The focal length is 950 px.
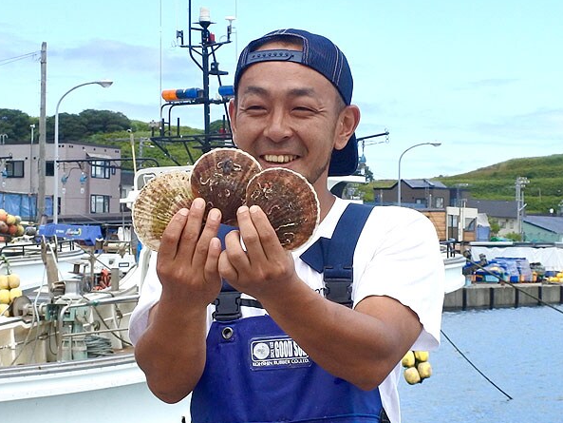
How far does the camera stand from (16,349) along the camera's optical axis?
41.8 ft

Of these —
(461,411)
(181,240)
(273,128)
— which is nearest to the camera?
(181,240)

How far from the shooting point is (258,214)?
82.9 inches

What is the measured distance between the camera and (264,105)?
2.66 m

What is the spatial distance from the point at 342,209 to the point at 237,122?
0.43 metres

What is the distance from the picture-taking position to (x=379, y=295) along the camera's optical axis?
2.56m

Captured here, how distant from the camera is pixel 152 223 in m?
2.39

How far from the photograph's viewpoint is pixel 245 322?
2.67m

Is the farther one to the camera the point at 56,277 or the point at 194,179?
the point at 56,277

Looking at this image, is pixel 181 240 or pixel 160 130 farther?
pixel 160 130

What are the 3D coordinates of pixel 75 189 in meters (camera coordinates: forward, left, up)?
(66.33, 14.40, 1.53)

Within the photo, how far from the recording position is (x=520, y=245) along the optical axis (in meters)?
74.7

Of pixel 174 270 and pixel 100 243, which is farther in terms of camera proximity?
pixel 100 243

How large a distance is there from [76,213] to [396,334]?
2544 inches

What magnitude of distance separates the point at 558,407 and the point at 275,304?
26.2 m

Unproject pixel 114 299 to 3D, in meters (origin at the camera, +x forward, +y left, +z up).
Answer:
(11.20, 1.97, -1.04)

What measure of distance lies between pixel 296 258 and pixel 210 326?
318 millimetres

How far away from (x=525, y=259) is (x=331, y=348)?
59993 millimetres

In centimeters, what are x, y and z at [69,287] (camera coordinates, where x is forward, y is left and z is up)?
(1269, 283, -101)

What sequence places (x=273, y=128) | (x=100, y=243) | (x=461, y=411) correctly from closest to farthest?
1. (x=273, y=128)
2. (x=100, y=243)
3. (x=461, y=411)

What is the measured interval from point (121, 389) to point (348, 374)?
9.41 m

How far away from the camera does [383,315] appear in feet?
8.24

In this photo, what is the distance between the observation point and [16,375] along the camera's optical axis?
10.4m
